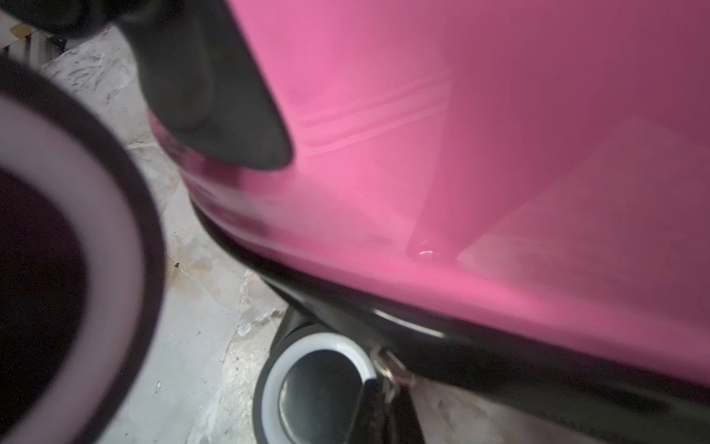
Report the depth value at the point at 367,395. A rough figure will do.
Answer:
about 9 cm
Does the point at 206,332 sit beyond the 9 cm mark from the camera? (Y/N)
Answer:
Y
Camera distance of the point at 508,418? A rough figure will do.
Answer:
about 16 cm
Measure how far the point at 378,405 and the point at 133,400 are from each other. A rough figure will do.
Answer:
about 20 cm
